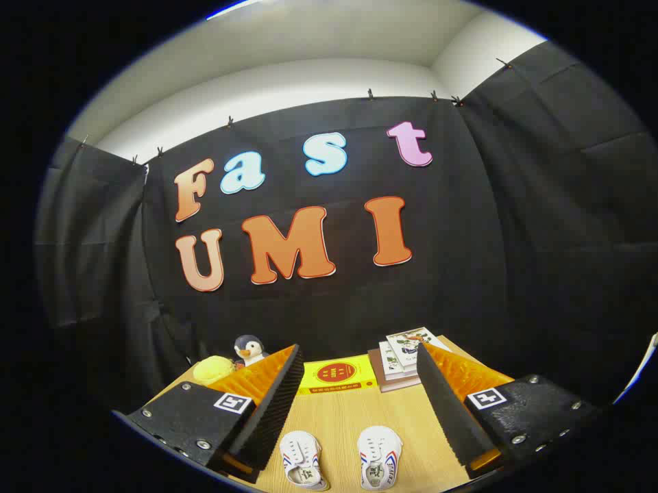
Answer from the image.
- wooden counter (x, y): [351, 418]
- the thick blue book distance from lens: not in this picture
